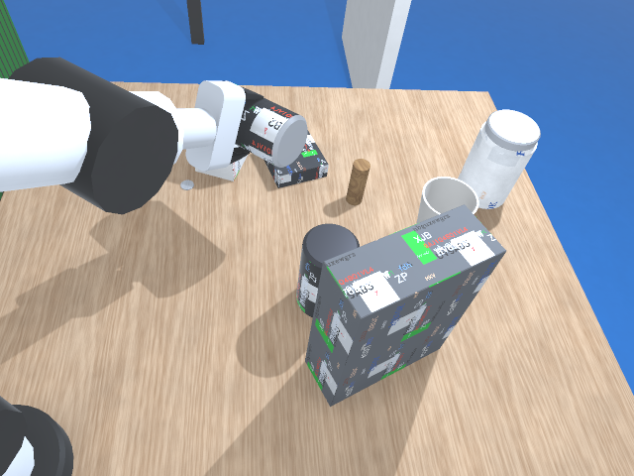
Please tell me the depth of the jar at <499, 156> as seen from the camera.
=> ~69 cm.
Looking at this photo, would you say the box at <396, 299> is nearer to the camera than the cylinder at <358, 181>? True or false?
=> True.
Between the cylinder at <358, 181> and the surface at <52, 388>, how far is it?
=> ~47 cm.
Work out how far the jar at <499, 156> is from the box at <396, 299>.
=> ~38 cm.
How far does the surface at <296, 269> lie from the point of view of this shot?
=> ~68 cm.
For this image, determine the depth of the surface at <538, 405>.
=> ~59 cm.
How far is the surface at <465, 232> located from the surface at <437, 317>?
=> ~10 cm.
